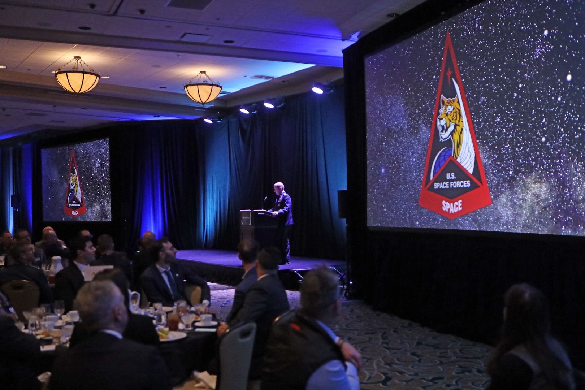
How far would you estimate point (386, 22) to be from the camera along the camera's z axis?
24.4ft

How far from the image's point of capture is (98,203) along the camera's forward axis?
52.6 ft

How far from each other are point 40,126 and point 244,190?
23.8ft

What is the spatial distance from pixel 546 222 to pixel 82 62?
8.04m

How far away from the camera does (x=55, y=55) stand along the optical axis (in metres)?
9.38

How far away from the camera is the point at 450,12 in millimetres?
5879

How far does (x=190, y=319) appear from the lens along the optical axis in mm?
3576

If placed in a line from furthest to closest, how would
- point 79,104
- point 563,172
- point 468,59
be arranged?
point 79,104
point 468,59
point 563,172

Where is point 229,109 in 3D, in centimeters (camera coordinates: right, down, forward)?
(-154, -209, 1393)

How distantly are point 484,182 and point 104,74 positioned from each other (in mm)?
7932

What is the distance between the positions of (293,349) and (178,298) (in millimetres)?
2871

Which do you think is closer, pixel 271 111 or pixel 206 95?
pixel 206 95

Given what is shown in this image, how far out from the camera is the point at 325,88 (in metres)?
10.7

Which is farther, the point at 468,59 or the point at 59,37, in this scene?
the point at 59,37

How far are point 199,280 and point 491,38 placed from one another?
3.49 meters

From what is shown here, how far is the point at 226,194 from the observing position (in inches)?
545

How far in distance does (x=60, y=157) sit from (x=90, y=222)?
244 cm

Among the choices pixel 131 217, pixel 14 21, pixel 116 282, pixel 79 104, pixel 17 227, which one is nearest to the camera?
pixel 116 282

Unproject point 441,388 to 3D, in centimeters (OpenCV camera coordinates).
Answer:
(111, 144, 427)

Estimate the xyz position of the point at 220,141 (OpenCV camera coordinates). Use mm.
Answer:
(-1756, -1313, 14023)

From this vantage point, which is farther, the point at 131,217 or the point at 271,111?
the point at 131,217

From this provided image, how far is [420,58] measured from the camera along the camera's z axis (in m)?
6.38

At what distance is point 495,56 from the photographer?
5344 mm
